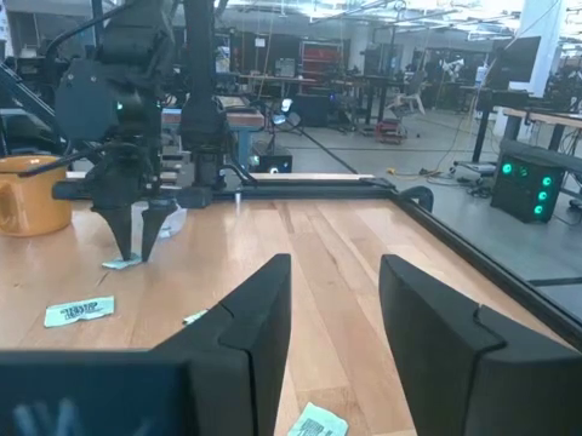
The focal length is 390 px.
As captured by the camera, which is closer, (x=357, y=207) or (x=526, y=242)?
(x=357, y=207)

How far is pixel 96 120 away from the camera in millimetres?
384

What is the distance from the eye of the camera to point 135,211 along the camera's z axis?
549mm

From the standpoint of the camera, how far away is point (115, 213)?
0.46 meters

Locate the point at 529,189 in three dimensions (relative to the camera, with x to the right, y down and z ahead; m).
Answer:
(1.972, -0.236, 3.196)

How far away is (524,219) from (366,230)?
3.20 m

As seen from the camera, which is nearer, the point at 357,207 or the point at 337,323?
the point at 337,323

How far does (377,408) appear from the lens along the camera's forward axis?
0.30m

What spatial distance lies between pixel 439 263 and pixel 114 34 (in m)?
0.50

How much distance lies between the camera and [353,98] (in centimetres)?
503.4

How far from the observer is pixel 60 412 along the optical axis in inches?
1.45

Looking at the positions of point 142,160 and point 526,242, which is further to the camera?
point 526,242

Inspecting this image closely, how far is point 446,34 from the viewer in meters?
4.65

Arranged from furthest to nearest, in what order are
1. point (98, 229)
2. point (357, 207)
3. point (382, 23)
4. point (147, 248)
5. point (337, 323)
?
point (382, 23), point (357, 207), point (98, 229), point (147, 248), point (337, 323)

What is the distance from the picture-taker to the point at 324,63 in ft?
15.97

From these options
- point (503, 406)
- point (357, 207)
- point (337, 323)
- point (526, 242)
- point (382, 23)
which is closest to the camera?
point (503, 406)

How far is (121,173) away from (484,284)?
1.490 ft

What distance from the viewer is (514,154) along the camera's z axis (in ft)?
11.05

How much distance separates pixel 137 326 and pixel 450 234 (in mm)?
466

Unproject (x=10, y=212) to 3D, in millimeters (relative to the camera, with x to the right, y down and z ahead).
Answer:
(-374, -7, 526)

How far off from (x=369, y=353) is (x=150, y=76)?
36.7 centimetres

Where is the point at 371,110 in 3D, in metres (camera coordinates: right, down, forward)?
(1.058, -1.405, 5.116)

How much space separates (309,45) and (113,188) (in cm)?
483.8
